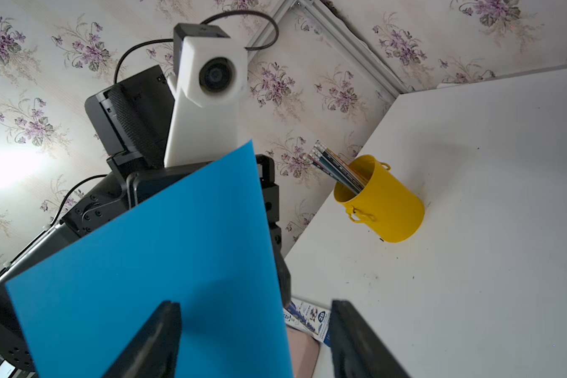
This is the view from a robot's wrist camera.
### From the wrist camera view, how far is the paper seen at (x=85, y=310) from the fingertips? Report lengths in inches.
2.3 inches, roughly.

### what's the side-to-side gap from the fingers to the glossy yellow cup
Report lengths in inches.
Something like 8.5 inches right.

### In the direction the gripper is pointing, how far off is the glossy yellow cup? Report lengths in inches.
12.0 inches ahead.

